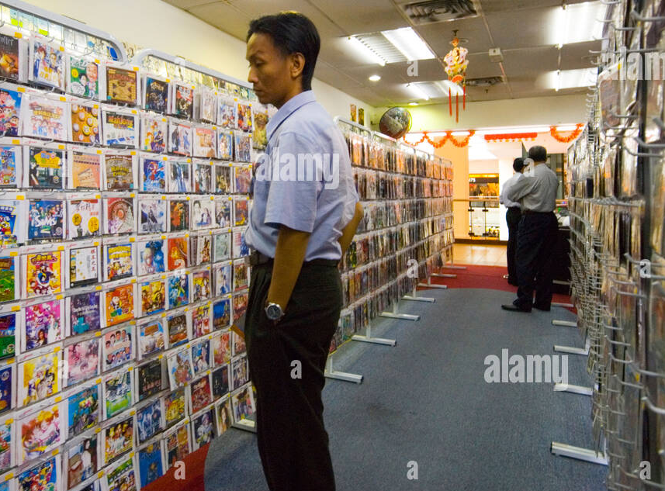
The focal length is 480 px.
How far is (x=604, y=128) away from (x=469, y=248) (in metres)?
10.0

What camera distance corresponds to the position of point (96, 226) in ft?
5.13

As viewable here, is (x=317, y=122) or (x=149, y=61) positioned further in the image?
(x=149, y=61)

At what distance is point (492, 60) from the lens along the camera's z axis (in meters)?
6.57

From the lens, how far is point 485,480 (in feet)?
7.13

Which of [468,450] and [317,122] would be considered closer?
[317,122]

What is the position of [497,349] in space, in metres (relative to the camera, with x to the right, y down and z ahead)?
(1.28, 0.79, 3.93)

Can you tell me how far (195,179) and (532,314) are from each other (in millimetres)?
4044

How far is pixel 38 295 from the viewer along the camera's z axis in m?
1.38

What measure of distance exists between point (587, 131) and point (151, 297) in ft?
9.25

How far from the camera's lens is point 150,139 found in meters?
1.75

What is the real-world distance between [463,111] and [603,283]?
844 centimetres

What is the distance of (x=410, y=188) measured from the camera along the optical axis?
510 cm

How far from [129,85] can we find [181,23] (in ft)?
11.4

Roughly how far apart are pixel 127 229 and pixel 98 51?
0.69 metres

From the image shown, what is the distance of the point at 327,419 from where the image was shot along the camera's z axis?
266cm

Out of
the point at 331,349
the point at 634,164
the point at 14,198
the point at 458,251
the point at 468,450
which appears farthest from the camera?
the point at 458,251

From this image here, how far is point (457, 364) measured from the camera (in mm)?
3579

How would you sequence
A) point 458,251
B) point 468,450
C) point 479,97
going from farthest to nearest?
point 458,251 > point 479,97 > point 468,450

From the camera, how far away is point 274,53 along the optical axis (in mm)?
1379

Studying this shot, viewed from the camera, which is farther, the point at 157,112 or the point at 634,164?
the point at 157,112

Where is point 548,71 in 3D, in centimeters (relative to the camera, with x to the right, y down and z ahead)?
(325, -265, 726)

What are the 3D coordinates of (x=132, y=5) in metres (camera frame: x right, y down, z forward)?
(-1.78, -2.13, 3.94)
